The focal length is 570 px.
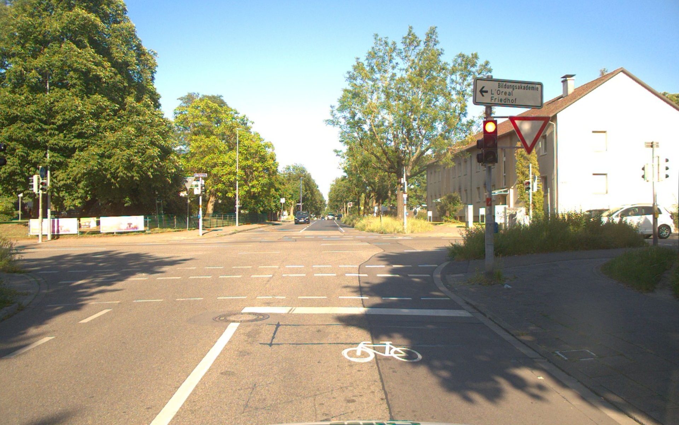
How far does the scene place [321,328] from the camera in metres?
7.25

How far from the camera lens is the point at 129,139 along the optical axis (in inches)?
1189

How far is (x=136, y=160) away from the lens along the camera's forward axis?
2995cm

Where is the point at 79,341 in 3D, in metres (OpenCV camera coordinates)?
(-3.17, 1.51, 6.81)

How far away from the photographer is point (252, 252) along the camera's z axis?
20.2 metres

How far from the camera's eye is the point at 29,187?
31.4 meters

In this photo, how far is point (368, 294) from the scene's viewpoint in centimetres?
1006

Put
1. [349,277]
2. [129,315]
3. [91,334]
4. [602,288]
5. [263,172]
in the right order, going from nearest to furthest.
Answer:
[91,334] → [129,315] → [602,288] → [349,277] → [263,172]

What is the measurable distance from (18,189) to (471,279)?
28278 millimetres

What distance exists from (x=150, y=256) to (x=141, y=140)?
13207 millimetres

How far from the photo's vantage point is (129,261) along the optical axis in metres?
17.7

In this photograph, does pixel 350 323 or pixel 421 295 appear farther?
pixel 421 295

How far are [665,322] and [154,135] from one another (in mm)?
28203

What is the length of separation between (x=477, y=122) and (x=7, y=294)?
34.4 meters

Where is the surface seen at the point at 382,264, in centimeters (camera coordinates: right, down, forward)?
(101, 142, 1542)

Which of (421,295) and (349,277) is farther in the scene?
(349,277)

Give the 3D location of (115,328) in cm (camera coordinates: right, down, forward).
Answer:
(-301, 149, 748)

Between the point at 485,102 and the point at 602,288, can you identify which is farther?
the point at 485,102

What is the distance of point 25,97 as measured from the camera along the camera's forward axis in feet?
101

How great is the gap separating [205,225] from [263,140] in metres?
23.3

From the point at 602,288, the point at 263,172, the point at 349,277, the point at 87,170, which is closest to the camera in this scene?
the point at 602,288

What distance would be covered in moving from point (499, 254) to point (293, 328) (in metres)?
9.68

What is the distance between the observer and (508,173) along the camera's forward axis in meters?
46.7
